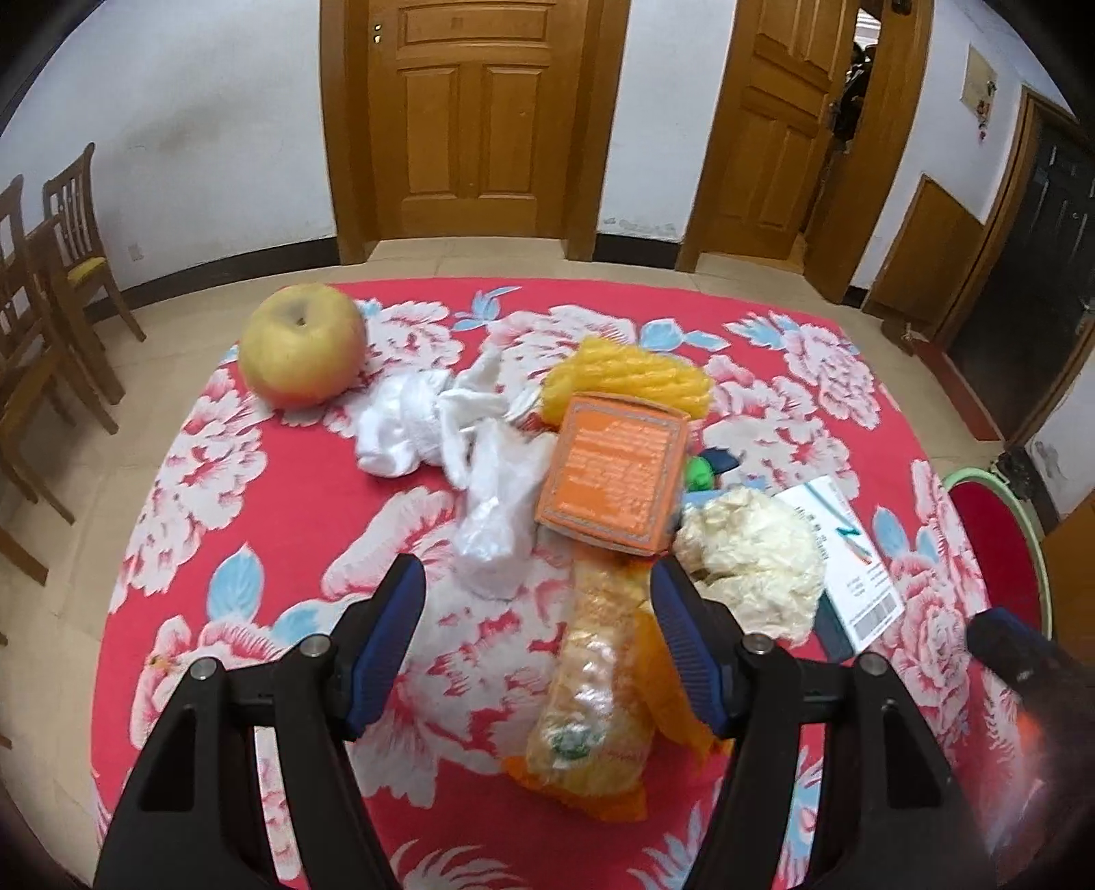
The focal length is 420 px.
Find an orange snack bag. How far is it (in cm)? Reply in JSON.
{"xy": [597, 692], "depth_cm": 11.8}
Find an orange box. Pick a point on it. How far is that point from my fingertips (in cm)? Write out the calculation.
Where the fingertips would meet: at (542, 562), depth ~ 13.1 cm
Orange box: at (611, 474), depth ~ 13.8 cm
Forward = object depth - fingertip depth = 13.8 - 13.1 = 0.7 cm
Right of the fingertips ~ 2.3 cm
Down from the fingertips ~ -2.8 cm
Distance = sqrt(forward**2 + right**2 + down**2) = sqrt(0.7**2 + 2.3**2 + (-2.8)**2) = 3.7 cm
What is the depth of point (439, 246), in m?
1.506
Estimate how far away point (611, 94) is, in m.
0.982
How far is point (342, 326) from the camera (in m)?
0.186
